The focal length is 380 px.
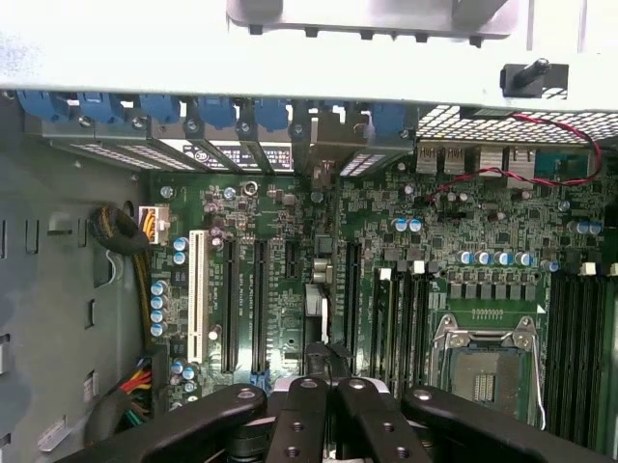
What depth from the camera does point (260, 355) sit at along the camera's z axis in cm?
25.8

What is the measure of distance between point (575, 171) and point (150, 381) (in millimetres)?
311

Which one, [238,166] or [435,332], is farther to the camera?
[435,332]

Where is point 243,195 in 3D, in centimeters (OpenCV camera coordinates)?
(-4.3, -2.7, 25.5)

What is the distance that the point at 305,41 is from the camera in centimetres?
10.4

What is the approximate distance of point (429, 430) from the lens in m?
0.095

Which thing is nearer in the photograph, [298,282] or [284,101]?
[284,101]

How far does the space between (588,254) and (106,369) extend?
31.8 centimetres

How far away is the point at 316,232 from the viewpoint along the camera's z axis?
256 millimetres

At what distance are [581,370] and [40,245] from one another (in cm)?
33.4

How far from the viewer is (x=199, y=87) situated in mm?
103

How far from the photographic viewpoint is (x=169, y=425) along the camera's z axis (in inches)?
3.33

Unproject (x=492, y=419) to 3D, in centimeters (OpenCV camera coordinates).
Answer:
(4.4, 4.3, 8.9)

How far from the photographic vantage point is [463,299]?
10.26 inches

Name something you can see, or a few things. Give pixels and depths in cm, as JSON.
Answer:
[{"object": "motherboard", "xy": [280, 222], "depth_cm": 25.6}, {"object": "blue latches", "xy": [217, 110], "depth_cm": 13.3}]

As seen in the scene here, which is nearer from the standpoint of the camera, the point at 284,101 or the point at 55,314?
the point at 284,101

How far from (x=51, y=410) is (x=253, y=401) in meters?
0.128

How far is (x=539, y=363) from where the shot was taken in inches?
10.39
